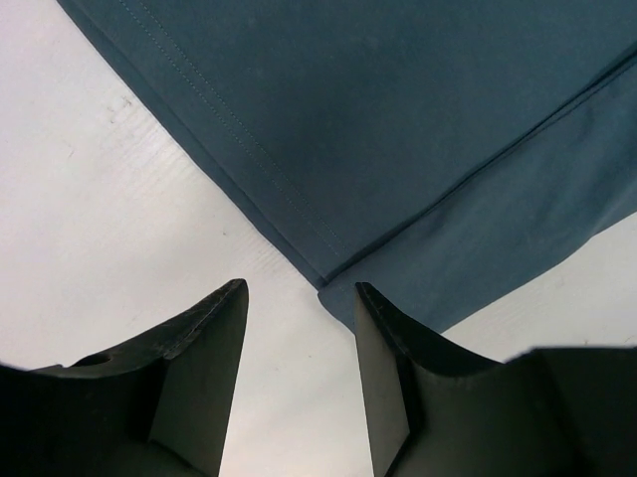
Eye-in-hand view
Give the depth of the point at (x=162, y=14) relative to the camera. 17 cm
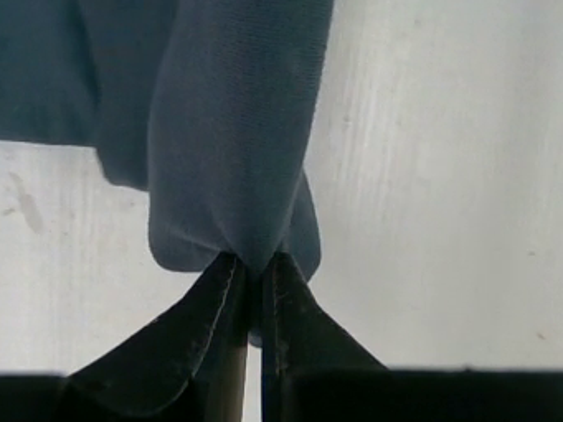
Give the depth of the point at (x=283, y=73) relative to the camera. 14 cm
